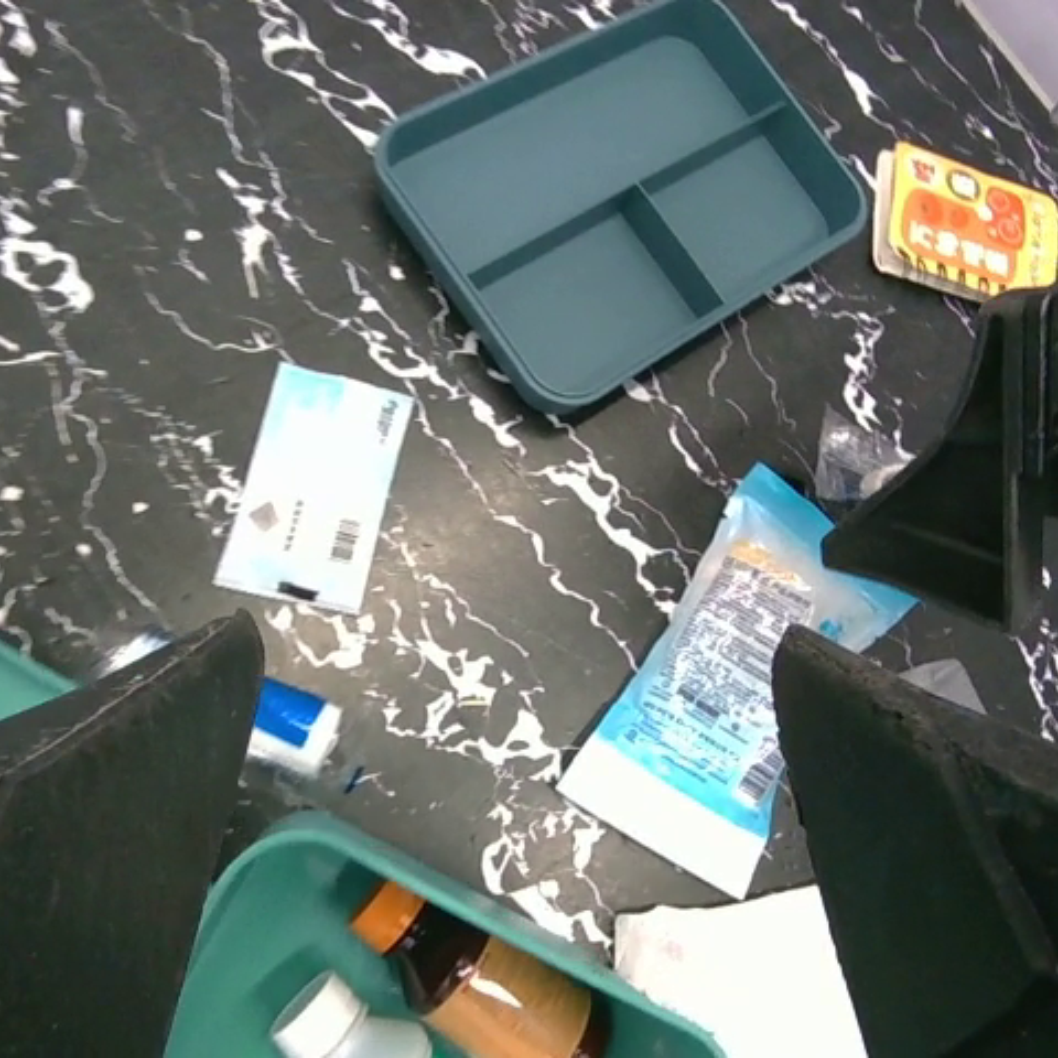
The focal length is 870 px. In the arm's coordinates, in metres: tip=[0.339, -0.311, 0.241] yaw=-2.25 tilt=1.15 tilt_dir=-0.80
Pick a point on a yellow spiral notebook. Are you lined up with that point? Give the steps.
Yellow spiral notebook: pixel (966, 232)
Where the gripper would land if it went straight down: (385, 713)
Gap right in the image ≈ 0.303 m
Gap up in the image ≈ 0.261 m
Image right, in the arm's axes = (cos(yaw), sin(yaw)) = (cos(-2.25), sin(-2.25)) = (-0.628, -0.778)
Image up, in the arm's axes = (-sin(yaw), cos(yaw)) = (0.778, -0.628)
Move = gap right · image right + gap up · image up = 0.303 · (-0.628, -0.778) + 0.261 · (0.778, -0.628) = (0.013, -0.400) m
Target = tip + move = (0.339, -0.311) + (0.013, -0.400) = (0.352, -0.711) m
Distance to move = √(0.013² + (-0.400)²) = 0.400 m
Lined up (within 0.02 m)? 0.400 ≥ 0.02, so no
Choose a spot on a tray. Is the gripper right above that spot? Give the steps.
Tray: pixel (605, 197)
Where the gripper would land if it went straight down: (385, 713)
Gap right in the image ≈ 0.089 m
Gap up in the image ≈ 0.238 m
Image right, in the arm's axes = (cos(yaw), sin(yaw)) = (cos(-2.25), sin(-2.25)) = (-0.628, -0.778)
Image up, in the arm's axes = (-sin(yaw), cos(yaw)) = (0.778, -0.628)
Move = gap right · image right + gap up · image up = 0.089 · (-0.628, -0.778) + 0.238 · (0.778, -0.628) = (0.129, -0.219) m
Target = tip + move = (0.339, -0.311) + (0.129, -0.219) = (0.468, -0.530) m
Distance to move = √(0.129² + (-0.219)²) = 0.254 m
Lined up (within 0.02 m)? 0.254 ≥ 0.02, so no
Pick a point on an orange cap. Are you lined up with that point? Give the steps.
Orange cap: pixel (393, 909)
Where the gripper would land if it went straight down: (385, 713)
Gap right in the image ≈ 0.002 m
Gap up in the image ≈ -0.071 m
Image right, in the arm's axes = (cos(yaw), sin(yaw)) = (cos(-2.25), sin(-2.25)) = (-0.628, -0.778)
Image up, in the arm's axes = (-sin(yaw), cos(yaw)) = (0.778, -0.628)
Move = gap right · image right + gap up · image up = 0.002 · (-0.628, -0.778) + (-0.071) · (0.778, -0.628) = (-0.056, 0.043) m
Target = tip + move = (0.339, -0.311) + (-0.056, 0.043) = (0.283, -0.268) m
Distance to move = √((-0.056)² + 0.043²) = 0.071 m
Lined up (within 0.02 m)? 0.071 ≥ 0.02, so no
